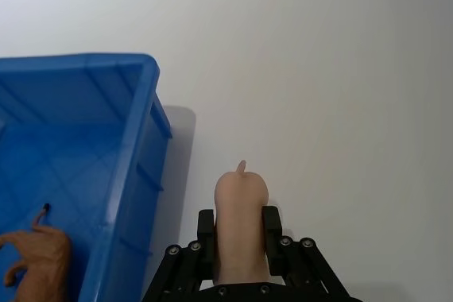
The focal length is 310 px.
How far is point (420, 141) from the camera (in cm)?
24.1
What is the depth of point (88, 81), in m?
0.230
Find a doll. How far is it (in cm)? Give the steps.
Position in the image: (241, 214)
Edges: (216, 222), (262, 221)
Span in the image = sqrt((262 - 216)^2 + (222 - 221)^2) = 46 px
Real span ≈ 2.3 cm
Depth = focal length * real span / span in the image = 310 * 2.3 / 46 = 15.5 cm
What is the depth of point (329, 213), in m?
0.220
